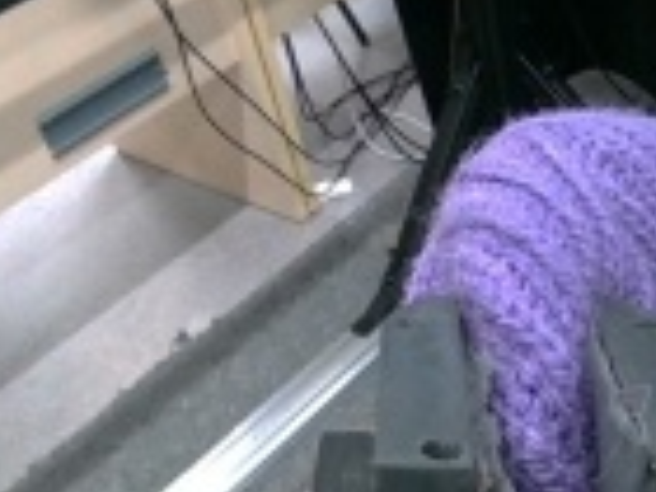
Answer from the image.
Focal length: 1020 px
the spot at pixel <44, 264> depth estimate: 1.8m
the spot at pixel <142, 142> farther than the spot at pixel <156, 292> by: 0.3m
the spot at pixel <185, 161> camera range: 1.9m
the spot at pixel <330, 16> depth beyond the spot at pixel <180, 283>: 0.7m
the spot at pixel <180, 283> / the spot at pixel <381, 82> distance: 0.7m
